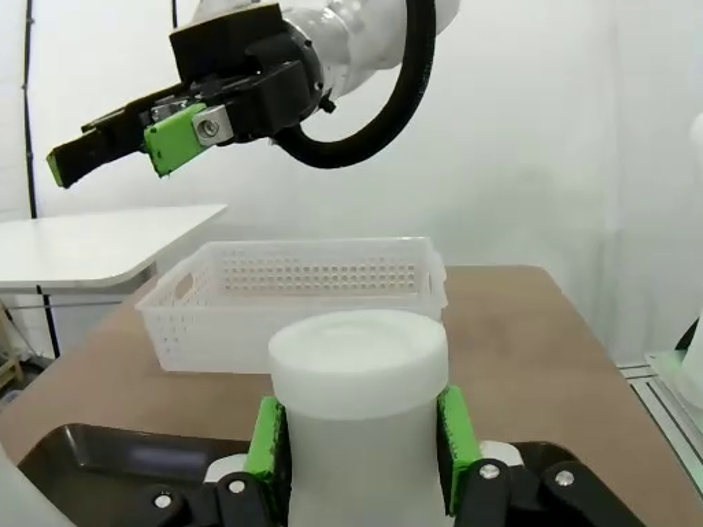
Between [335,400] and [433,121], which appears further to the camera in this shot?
[433,121]

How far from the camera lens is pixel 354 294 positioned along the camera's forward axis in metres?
0.62

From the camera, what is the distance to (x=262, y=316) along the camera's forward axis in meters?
0.43

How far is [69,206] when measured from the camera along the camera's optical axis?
145.9 centimetres

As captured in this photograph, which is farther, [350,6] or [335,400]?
[350,6]

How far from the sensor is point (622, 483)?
28.2 centimetres

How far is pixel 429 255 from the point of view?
0.52 meters

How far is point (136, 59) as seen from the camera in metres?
1.33

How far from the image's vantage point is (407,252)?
1.879 ft

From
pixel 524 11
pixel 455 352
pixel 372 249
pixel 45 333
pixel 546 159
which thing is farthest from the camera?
pixel 45 333

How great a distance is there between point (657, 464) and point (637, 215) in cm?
120.4

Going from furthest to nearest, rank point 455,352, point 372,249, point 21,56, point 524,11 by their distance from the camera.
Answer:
point 21,56 > point 524,11 > point 372,249 > point 455,352

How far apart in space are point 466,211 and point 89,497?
1209 millimetres

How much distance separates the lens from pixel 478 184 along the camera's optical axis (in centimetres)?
131.5

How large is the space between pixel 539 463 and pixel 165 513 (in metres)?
0.27

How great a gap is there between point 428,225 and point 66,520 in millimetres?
1269

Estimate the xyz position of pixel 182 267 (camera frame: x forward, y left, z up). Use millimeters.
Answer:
(561, 198, -4)

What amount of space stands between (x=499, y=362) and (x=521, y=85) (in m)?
1.00

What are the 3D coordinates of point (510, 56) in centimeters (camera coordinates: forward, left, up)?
(119.4, -42.1, 54.8)

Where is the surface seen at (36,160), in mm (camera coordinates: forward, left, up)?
(1467, 1096, 367)

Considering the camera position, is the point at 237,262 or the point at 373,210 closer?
the point at 237,262

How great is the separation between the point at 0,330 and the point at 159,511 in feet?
8.05

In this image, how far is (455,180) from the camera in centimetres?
131.7
